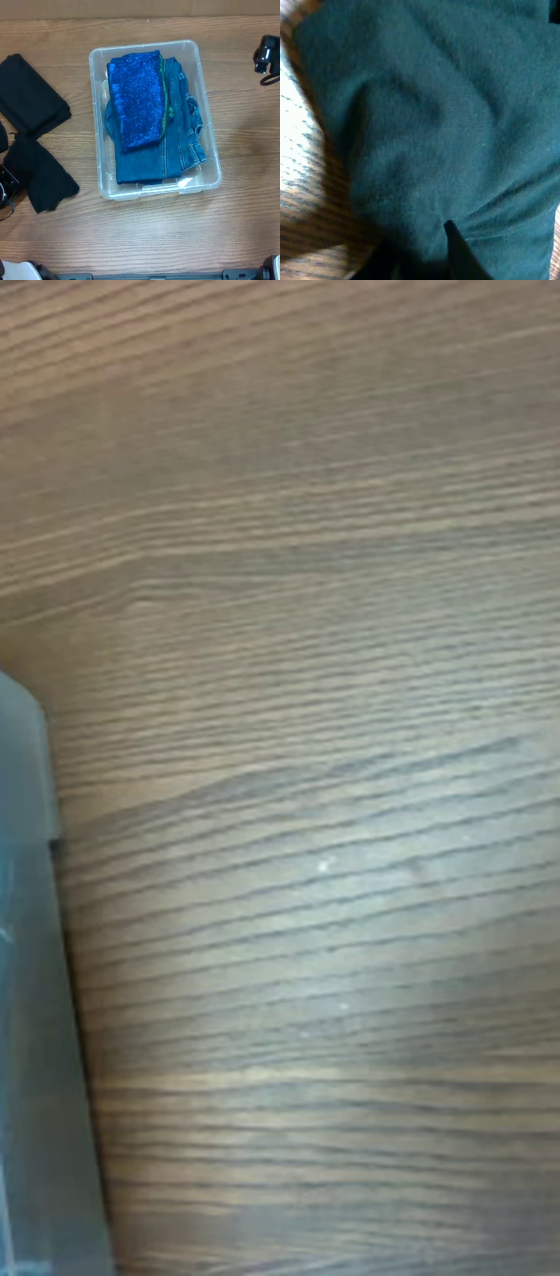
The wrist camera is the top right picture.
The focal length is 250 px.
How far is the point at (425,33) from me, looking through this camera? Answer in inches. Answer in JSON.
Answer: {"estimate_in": 3}
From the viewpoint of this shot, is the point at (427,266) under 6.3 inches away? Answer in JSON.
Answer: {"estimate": true}
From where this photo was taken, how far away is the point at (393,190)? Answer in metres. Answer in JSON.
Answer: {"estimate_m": 0.07}
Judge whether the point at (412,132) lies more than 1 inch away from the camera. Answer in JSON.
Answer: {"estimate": true}
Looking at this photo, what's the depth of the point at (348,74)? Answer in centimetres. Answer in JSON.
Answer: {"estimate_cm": 7}
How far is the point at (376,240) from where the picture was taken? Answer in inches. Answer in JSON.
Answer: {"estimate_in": 4}
